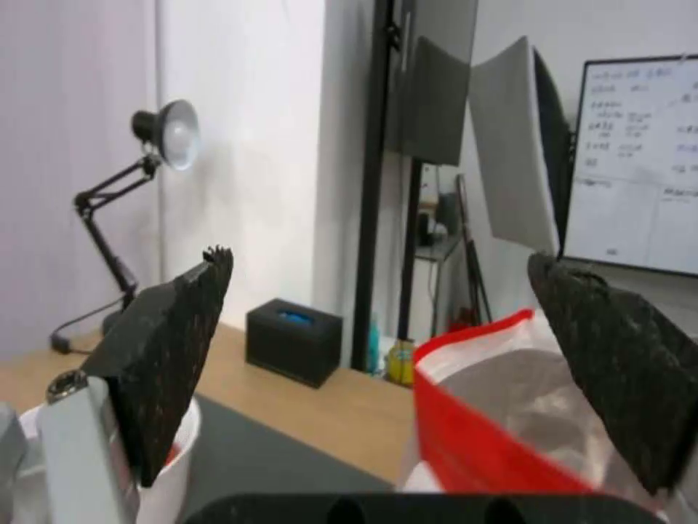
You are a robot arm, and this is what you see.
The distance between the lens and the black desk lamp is 77.8 cm.
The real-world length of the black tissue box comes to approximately 22.7 cm.
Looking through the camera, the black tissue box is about 78.6 cm away.
